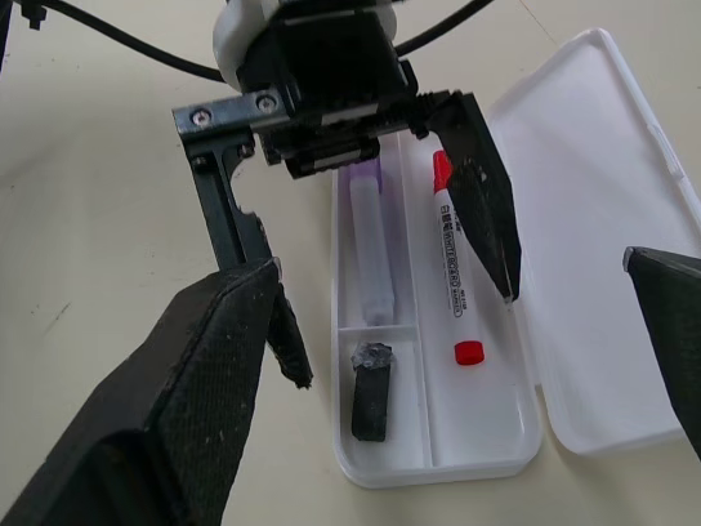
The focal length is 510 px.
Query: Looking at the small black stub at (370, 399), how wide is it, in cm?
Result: 1.5 cm.
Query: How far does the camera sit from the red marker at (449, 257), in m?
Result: 0.267 m.
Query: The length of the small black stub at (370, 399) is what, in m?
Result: 0.041 m.
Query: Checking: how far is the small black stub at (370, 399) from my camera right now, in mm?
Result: 216 mm.
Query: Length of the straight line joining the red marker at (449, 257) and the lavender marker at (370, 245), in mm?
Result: 43 mm.
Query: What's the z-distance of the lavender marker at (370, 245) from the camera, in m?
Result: 0.255 m.
